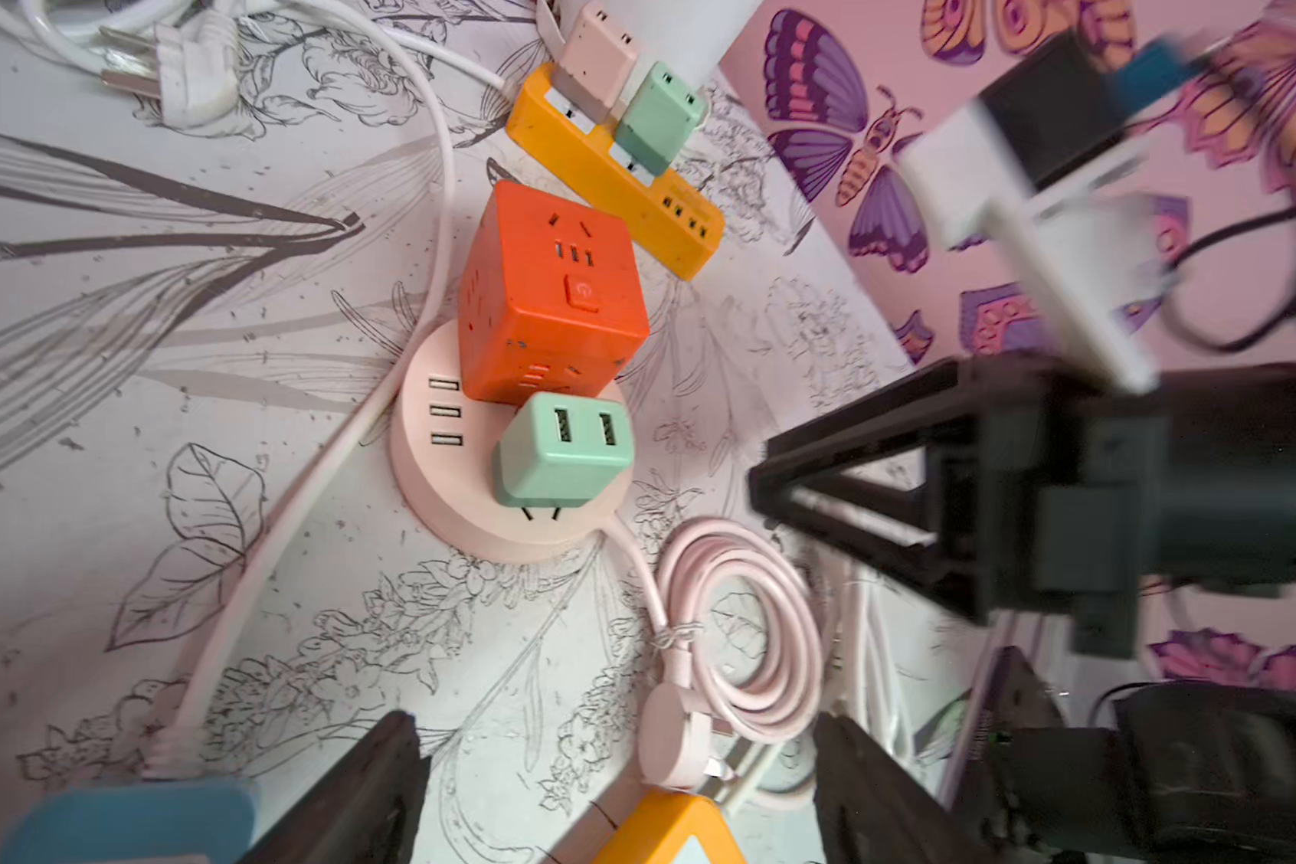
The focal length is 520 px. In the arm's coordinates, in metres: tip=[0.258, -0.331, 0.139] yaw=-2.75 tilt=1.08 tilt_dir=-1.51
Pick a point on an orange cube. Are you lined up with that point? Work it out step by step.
Orange cube: at (551, 308)
Where the gripper would land if it went straight down: (447, 752)
Gap right in the image ~ -0.006 m, after correcting for the viewing angle (in raw pixels, the point is right of the landing spot)
Gap up in the image ~ 0.129 m
Image right, in the arm's axes = (cos(yaw), sin(yaw)) = (cos(-2.75), sin(-2.75)) = (-0.924, -0.382)
Image up, in the arm's axes = (-sin(yaw), cos(yaw)) = (0.382, -0.924)
Move = gap right * image right + gap up * image up = -0.006 * (-0.924, -0.382) + 0.129 * (0.382, -0.924) = (0.055, -0.117) m
New position = tip + move = (0.258, -0.331) + (0.055, -0.117) = (0.313, -0.448) m
Distance to move = sqrt(0.055**2 + (-0.117)**2) = 0.129 m
Lined up (within 0.02 m)? 0.129 >= 0.02, so no
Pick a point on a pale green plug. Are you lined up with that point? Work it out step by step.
Pale green plug: at (567, 448)
Where the gripper would land if it went straight down: (447, 752)
Gap right in the image ~ 0.007 m
Gap up in the image ~ 0.086 m
Image right, in the arm's axes = (cos(yaw), sin(yaw)) = (cos(-2.75), sin(-2.75)) = (-0.924, -0.382)
Image up, in the arm's axes = (-sin(yaw), cos(yaw)) = (0.382, -0.924)
Move = gap right * image right + gap up * image up = 0.007 * (-0.924, -0.382) + 0.086 * (0.382, -0.924) = (0.026, -0.082) m
New position = tip + move = (0.258, -0.331) + (0.026, -0.082) = (0.284, -0.413) m
Distance to move = sqrt(0.026**2 + (-0.082)**2) = 0.086 m
Lined up (within 0.02 m)? 0.086 >= 0.02, so no
